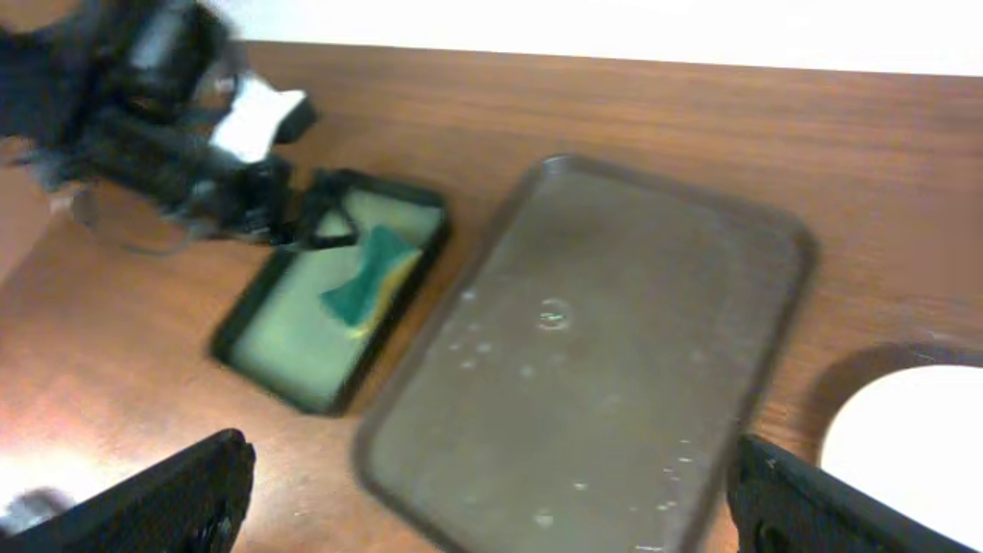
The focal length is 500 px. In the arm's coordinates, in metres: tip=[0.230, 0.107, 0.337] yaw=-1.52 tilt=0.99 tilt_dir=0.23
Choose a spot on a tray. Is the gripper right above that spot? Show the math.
Tray: pixel (616, 383)
Spot straight below the gripper: (603, 546)
Error right in the image ≈ 0.025 m
Error up in the image ≈ 0.128 m
Image right, in the arm's axes = (cos(yaw), sin(yaw)) = (cos(-1.52), sin(-1.52)) = (0.051, -0.999)
Image up, in the arm's axes = (-sin(yaw), cos(yaw)) = (0.999, 0.051)
Move = error right × image right + error up × image up = 0.025 × (0.051, -0.999) + 0.128 × (0.999, 0.051) = (0.129, -0.018) m
New position = tip + move = (0.230, 0.107) + (0.129, -0.018) = (0.359, 0.089) m
Distance to move = √(0.129² + (-0.018)²) = 0.130 m
Lined up (within 0.02 m)? 0.130 ≥ 0.02, so no
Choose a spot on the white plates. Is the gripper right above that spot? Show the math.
White plates: pixel (914, 430)
Spot straight below the gripper: (603, 546)
Error right in the image ≈ 0.232 m
Error up in the image ≈ 0.073 m
Image right, in the arm's axes = (cos(yaw), sin(yaw)) = (cos(-1.52), sin(-1.52)) = (0.051, -0.999)
Image up, in the arm's axes = (-sin(yaw), cos(yaw)) = (0.999, 0.051)
Move = error right × image right + error up × image up = 0.232 × (0.051, -0.999) + 0.073 × (0.999, 0.051) = (0.085, -0.228) m
New position = tip + move = (0.230, 0.107) + (0.085, -0.228) = (0.315, -0.121) m
Distance to move = √(0.085² + (-0.228)²) = 0.243 m
Lined up (within 0.02 m)? 0.243 ≥ 0.02, so no
